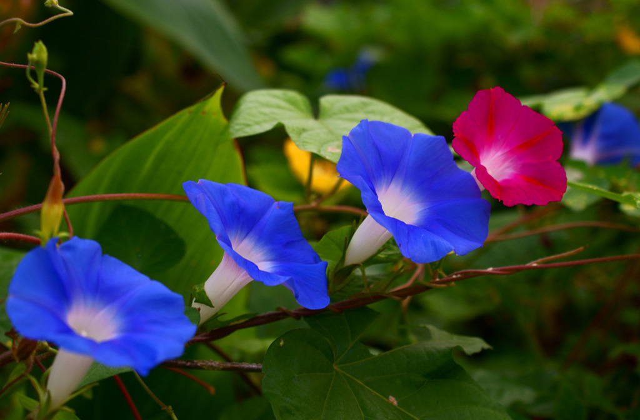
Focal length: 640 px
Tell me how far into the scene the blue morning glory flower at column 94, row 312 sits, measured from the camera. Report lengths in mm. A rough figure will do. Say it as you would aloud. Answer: Two hundred one millimetres.
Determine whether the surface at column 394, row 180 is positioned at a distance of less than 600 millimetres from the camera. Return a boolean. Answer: True
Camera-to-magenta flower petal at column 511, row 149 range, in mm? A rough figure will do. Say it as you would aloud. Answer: Two hundred fifty-eight millimetres.
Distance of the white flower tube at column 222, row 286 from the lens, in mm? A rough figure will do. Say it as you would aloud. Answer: Two hundred forty-three millimetres.
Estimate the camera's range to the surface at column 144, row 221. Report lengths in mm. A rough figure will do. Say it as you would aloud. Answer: Three hundred eleven millimetres.
